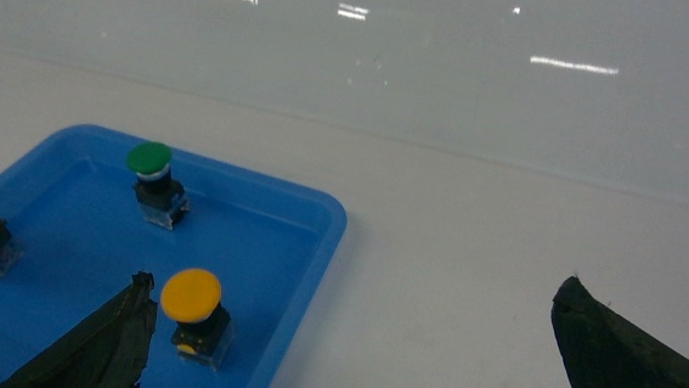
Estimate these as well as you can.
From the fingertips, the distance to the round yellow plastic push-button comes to 22.3 cm.
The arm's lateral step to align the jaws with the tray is 5.0 cm left.
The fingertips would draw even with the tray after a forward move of 28.5 cm.
